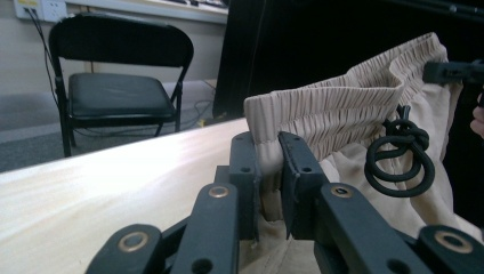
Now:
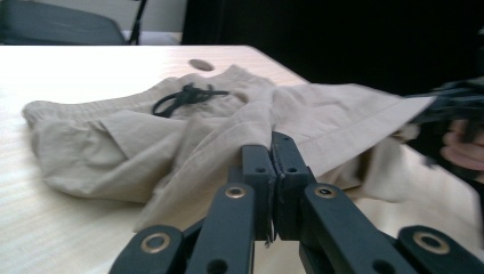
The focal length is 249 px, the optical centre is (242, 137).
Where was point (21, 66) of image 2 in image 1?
[104, 173]
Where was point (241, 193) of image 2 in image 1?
on the gripper
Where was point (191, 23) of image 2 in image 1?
[225, 74]
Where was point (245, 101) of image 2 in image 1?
hidden
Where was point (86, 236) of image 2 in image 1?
out of view
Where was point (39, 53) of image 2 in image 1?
[115, 155]
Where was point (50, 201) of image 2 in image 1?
out of view
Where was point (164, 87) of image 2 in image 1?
hidden
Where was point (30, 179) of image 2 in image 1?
out of view
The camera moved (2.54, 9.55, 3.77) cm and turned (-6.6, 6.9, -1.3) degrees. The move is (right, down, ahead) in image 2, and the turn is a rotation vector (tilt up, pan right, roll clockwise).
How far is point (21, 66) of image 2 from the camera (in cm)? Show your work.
Match in image 1: (104, 173)
Lens distortion: small
Corrected for the turn = (104, 173) rotated by (6.6, -6.9, 1.3) degrees = (63, 142)
Parallax in y = 142 - 66 = 76 px
Pixels from centre = 142 - 137 = 5 px
Depth = (focal length * move down - pixels from centre * move ahead) / parallax = (249 * 9.55 - 5 * 3.77) / 76 = (2377.95 - 18.85) / 76 = 2359.1 / 76 = 31.0 cm
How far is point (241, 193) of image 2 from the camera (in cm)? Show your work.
Match in image 1: it moves with the camera, so can't triangulate
Depth ~ 7.0 cm
